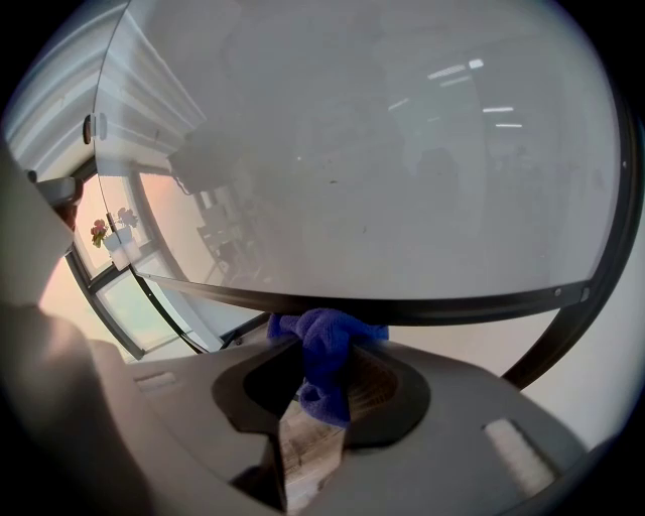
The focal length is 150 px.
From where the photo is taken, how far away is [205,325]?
892mm

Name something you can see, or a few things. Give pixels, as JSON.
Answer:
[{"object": "cloth", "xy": [325, 384]}]

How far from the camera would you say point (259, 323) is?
113.6 centimetres

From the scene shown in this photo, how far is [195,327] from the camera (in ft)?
2.779

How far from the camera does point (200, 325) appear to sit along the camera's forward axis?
0.868 metres

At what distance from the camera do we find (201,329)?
876mm
